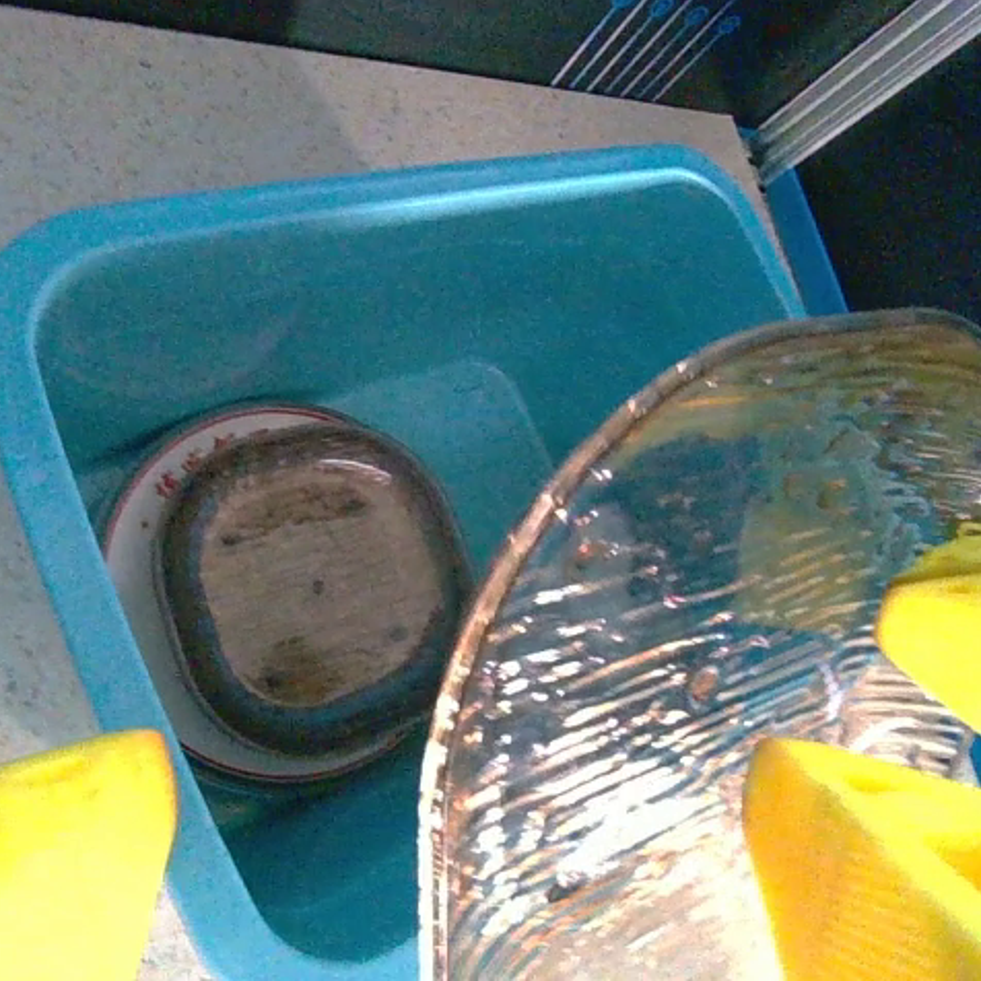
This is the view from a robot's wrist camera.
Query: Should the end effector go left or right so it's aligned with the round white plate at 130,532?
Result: It's left for the round white plate at 130,532.
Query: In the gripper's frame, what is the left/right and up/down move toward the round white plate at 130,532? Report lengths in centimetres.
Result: It's 13.5 centimetres left and 9.5 centimetres down.
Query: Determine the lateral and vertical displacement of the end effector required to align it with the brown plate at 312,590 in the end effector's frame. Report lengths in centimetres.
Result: It's 6.7 centimetres left and 13.8 centimetres down.
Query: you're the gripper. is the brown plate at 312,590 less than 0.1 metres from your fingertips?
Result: Nope
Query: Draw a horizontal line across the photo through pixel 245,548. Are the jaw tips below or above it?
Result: In the photo, the jaw tips are below pixel 245,548.
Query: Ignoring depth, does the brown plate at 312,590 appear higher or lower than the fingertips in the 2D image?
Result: The brown plate at 312,590 is higher in the 2D image.
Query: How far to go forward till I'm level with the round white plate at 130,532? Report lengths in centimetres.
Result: The round white plate at 130,532: 21.6 centimetres.
